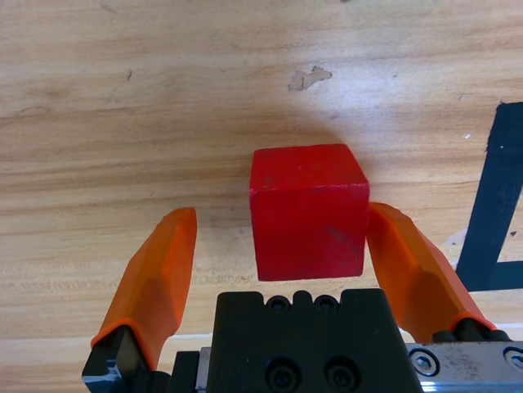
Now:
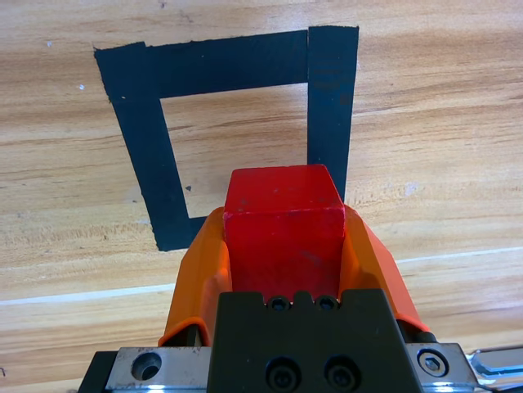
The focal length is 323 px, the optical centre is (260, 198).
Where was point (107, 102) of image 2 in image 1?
[483, 151]
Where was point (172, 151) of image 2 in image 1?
[517, 198]
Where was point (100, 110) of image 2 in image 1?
[472, 158]
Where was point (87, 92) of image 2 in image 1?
[470, 141]
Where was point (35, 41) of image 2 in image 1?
[450, 95]
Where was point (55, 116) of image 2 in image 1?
[426, 162]
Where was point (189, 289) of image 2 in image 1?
on the gripper
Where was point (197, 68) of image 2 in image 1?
out of view
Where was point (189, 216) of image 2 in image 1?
[497, 260]
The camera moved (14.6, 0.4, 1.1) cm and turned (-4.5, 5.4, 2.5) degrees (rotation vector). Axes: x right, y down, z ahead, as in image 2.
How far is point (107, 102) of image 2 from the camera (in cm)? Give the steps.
Match in image 1: (483, 151)
Lens distortion: small
Corrected for the turn = (483, 151) rotated by (4.5, -5.4, -2.5) degrees = (441, 120)
Shift in x = 441 - 107 = 334 px
Pixels from centre = 441 - 260 = 181 px
Depth = (focal length * move right - pixels from centre * move ahead) / shift = (323 * 14.6 - 181 * 1.1) / 334 = (4715.8 - 199.1) / 334 = 4516.7 / 334 = 13.5 cm
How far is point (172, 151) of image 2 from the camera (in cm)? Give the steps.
Match in image 1: (517, 198)
Lens distortion: small
Corrected for the turn = (517, 198) rotated by (4.5, -5.4, -2.5) degrees = (471, 164)
Shift in x = 471 - 172 = 299 px
Pixels from centre = 471 - 260 = 211 px
Depth = (focal length * move right - pixels from centre * move ahead) / shift = (323 * 14.6 - 211 * 1.1) / 299 = (4715.8 - 232.1) / 299 = 4483.7 / 299 = 15.0 cm
